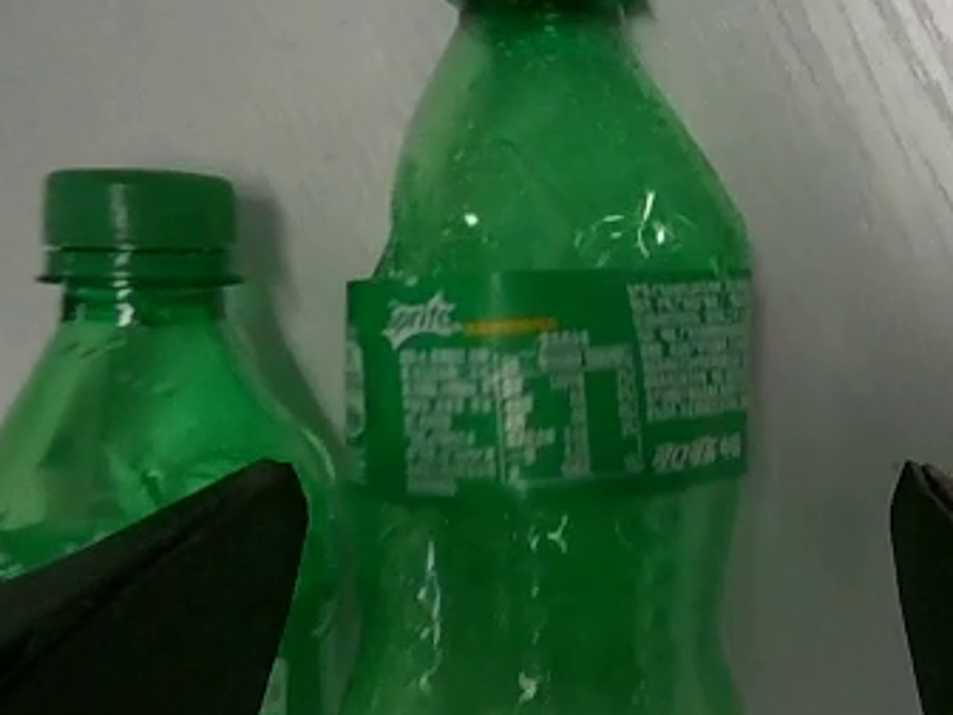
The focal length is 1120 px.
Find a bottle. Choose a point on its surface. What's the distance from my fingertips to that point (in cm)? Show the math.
Where the fingertips would meet: pixel (594, 490), depth ≈ 14.9 cm
Bottle: pixel (548, 322), depth ≈ 14.4 cm
Ahead = object depth − fingertip depth = 14.4 − 14.9 = -0.5 cm
Right of the fingertips ≈ -0.6 cm
Down from the fingertips ≈ -2.2 cm
Total distance = √(ahead² + right² + down²) = √((-0.5)² + (-0.6)² + (-2.2)²) = 2.3 cm
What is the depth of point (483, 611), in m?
0.149
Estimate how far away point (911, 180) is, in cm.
18.3
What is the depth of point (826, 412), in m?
0.192
